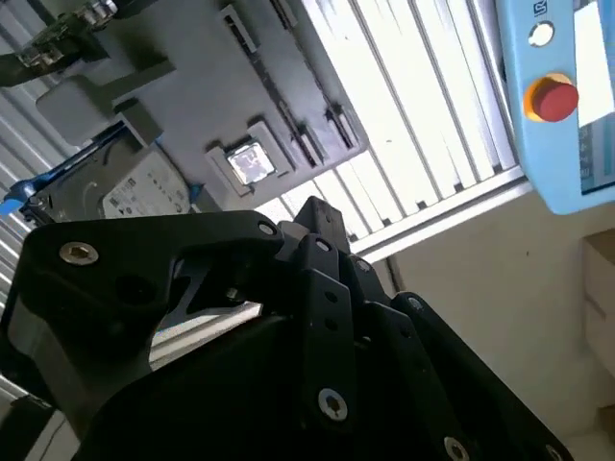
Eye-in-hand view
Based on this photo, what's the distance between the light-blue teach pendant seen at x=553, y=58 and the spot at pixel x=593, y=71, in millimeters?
39 mm
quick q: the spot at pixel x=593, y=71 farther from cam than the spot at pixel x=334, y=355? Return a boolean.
true
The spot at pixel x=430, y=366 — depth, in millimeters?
83 mm
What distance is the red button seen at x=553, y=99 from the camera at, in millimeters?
286 mm
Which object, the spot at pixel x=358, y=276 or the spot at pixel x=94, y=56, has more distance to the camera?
the spot at pixel x=94, y=56
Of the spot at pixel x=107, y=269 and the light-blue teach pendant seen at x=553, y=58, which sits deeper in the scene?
the light-blue teach pendant seen at x=553, y=58
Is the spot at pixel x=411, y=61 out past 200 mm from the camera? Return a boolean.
true
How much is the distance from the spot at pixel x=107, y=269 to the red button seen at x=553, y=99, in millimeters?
328 mm
